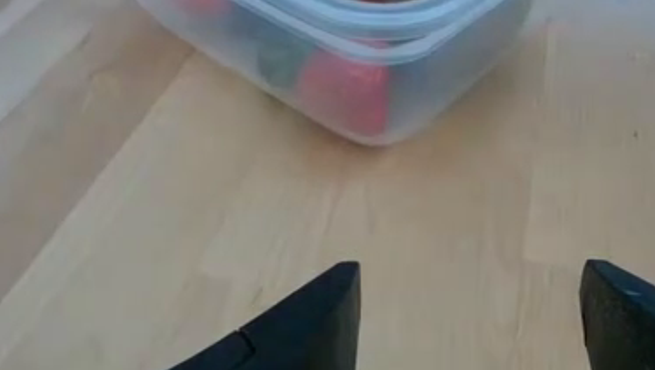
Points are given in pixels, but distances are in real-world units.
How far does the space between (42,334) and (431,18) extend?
0.435 ft

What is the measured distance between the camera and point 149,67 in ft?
0.786

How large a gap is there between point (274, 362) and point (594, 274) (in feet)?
0.186

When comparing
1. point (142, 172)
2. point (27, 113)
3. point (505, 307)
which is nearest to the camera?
point (505, 307)

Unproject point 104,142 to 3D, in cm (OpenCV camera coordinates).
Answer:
(-7.7, -1.5, 21.3)

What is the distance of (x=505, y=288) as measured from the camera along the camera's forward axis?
16.1 centimetres

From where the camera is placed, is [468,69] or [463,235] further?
[468,69]

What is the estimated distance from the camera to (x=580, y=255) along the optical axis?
0.545 ft

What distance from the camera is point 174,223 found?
18.7 centimetres

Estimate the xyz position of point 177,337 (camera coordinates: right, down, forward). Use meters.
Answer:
(-0.040, 0.042, 0.161)

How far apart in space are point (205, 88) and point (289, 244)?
8.3 cm

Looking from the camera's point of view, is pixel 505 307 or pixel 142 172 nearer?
pixel 505 307

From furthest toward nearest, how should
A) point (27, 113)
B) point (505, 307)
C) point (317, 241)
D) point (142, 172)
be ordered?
point (27, 113) → point (142, 172) → point (317, 241) → point (505, 307)

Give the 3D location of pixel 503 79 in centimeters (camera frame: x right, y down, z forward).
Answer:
(7.1, -4.2, 22.1)

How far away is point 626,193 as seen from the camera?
18.0cm

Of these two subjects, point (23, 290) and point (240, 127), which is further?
point (240, 127)

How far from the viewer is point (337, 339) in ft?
0.298

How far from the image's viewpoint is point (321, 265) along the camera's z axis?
172 mm

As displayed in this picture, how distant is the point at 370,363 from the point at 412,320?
0.017m

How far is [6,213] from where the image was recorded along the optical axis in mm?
194

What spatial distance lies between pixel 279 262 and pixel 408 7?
0.276ft

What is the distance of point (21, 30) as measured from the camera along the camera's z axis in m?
0.260
